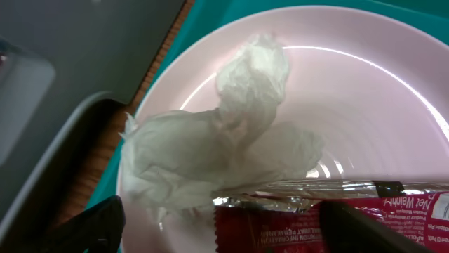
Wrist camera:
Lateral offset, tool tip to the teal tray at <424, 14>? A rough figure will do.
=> Right by 12 cm.
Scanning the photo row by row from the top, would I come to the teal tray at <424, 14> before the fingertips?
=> Yes.
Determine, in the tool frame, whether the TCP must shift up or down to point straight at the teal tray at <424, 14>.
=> Up.
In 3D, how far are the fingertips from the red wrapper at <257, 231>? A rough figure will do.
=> 2 cm.
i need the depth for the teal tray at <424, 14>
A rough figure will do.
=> 13 cm.
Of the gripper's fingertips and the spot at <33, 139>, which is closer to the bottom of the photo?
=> The gripper's fingertips.
